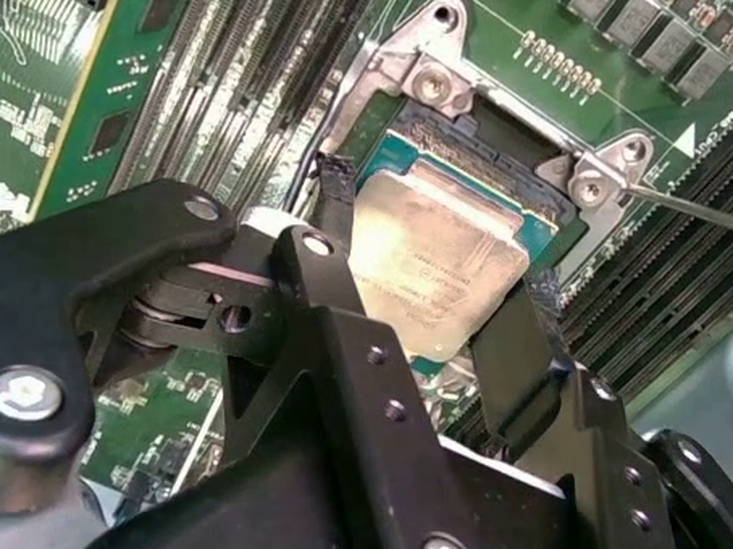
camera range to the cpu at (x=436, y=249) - 143 mm
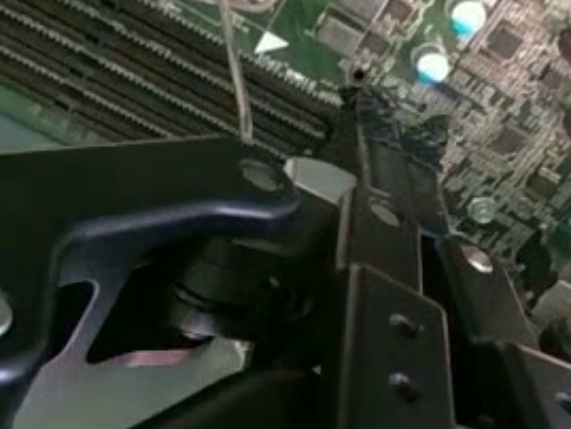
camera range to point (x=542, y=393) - 90 mm
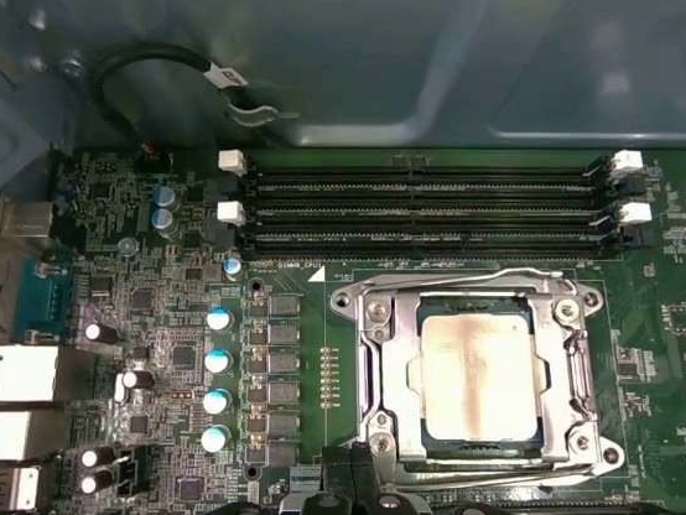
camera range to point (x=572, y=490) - 170 mm
